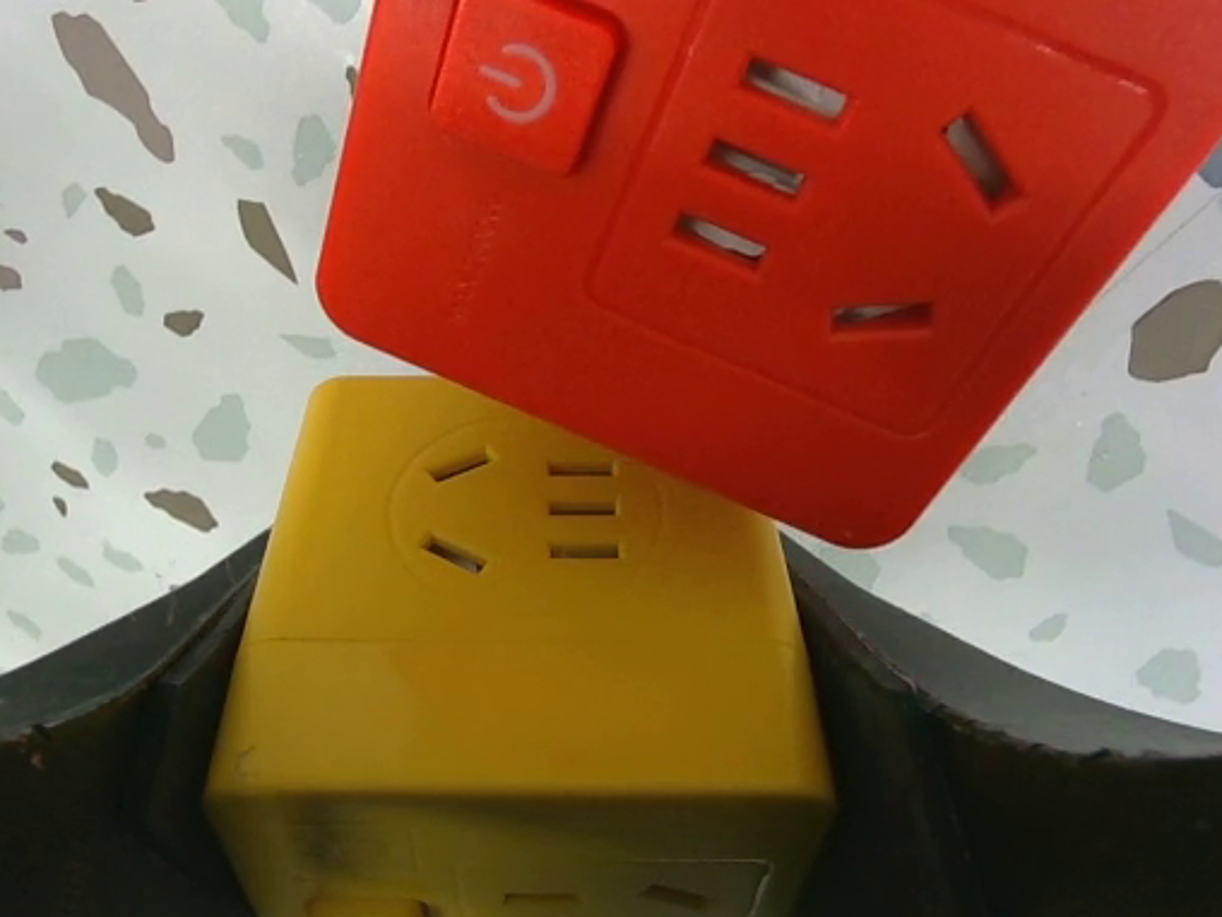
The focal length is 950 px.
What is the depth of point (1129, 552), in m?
0.176
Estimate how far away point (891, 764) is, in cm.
7.9
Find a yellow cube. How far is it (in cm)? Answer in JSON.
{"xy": [520, 740], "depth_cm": 8.7}
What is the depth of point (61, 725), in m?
0.068
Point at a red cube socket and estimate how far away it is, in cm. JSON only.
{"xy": [761, 138], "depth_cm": 7.0}
